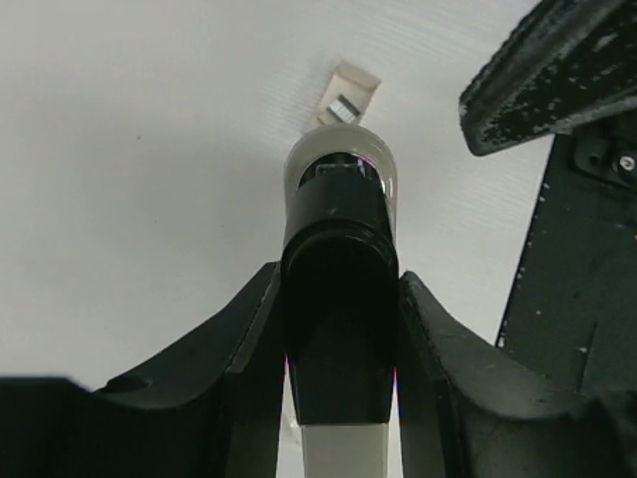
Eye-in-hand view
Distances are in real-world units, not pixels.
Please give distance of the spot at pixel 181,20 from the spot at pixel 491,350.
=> 325 millimeters.
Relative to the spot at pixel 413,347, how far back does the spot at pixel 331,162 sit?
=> 58 millimeters.
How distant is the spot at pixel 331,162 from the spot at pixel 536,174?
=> 255 millimeters.
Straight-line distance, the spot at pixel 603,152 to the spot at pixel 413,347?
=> 329 millimeters.
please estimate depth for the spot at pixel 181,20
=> 350 millimeters.
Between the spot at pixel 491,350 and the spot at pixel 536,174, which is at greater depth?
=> The spot at pixel 536,174.
